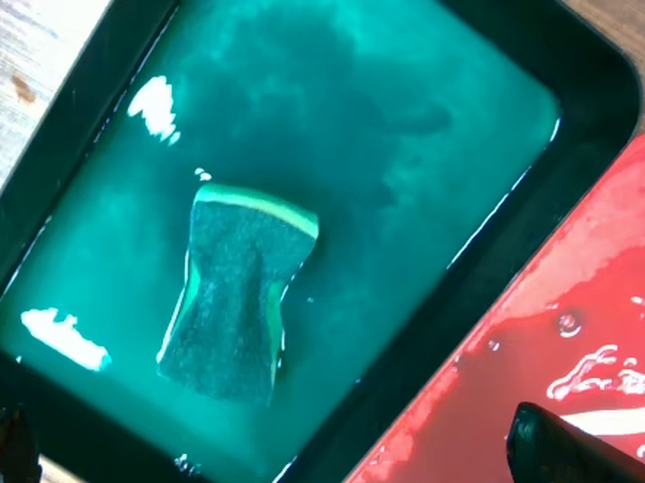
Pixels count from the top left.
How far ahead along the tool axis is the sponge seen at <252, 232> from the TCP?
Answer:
0.113 meters
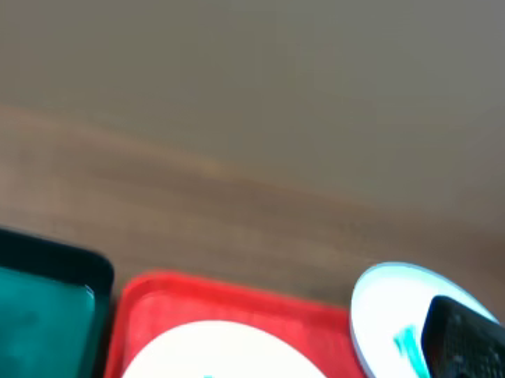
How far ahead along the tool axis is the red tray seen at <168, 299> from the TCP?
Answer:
0.241 meters
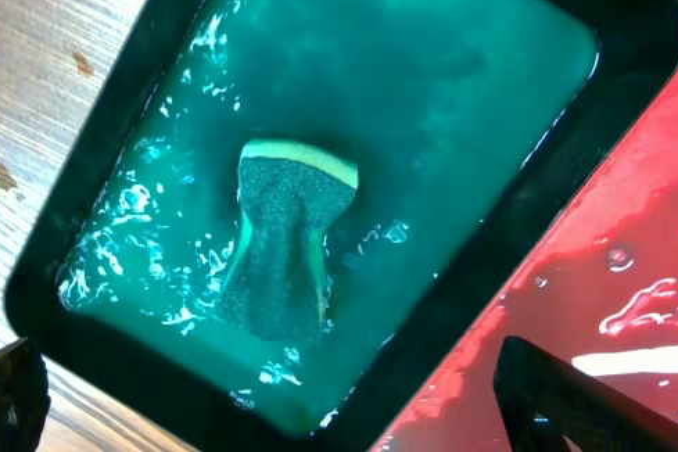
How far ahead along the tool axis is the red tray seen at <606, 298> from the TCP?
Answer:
0.109 meters
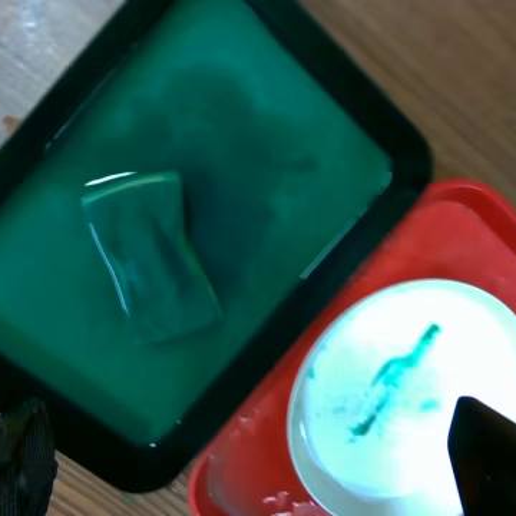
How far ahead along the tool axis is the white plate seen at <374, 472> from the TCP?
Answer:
0.167 meters
